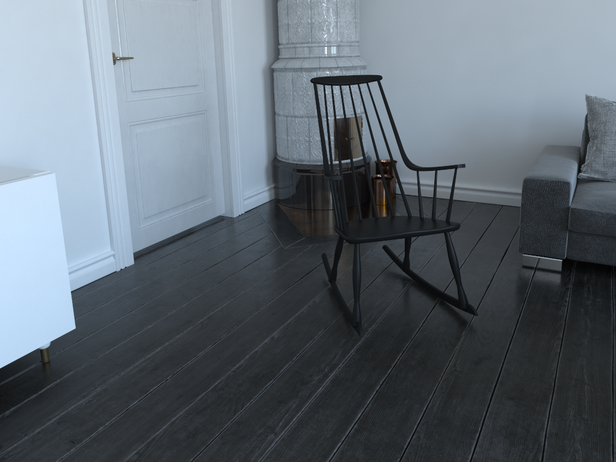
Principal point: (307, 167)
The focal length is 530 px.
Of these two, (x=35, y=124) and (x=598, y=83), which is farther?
(x=598, y=83)

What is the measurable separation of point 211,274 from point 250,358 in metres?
0.86

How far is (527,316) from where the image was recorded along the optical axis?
2.25 meters

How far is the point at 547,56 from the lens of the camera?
3.54 metres

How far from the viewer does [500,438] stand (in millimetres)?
1556

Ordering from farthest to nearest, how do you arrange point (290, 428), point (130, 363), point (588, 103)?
1. point (588, 103)
2. point (130, 363)
3. point (290, 428)

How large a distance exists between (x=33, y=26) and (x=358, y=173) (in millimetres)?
2323

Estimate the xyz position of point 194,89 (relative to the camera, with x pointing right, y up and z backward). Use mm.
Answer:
(-731, 506, -3415)

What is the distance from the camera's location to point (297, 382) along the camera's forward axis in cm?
185

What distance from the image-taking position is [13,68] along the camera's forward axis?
90.9 inches

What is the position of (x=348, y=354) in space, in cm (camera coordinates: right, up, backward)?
(15, -71, -202)

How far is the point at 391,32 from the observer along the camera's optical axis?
4024mm

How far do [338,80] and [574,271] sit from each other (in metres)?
1.55

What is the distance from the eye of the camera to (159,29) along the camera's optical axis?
3097mm

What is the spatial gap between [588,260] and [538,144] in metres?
1.27

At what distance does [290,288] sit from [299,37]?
6.15ft

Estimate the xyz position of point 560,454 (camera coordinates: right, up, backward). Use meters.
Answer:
(0.71, -0.81, -1.49)

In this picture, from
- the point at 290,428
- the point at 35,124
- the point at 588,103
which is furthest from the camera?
the point at 588,103

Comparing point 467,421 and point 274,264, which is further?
point 274,264

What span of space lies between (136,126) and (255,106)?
1101 millimetres

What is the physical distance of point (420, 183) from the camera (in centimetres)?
413

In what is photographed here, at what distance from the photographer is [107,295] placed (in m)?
2.58

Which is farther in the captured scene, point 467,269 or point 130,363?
point 467,269
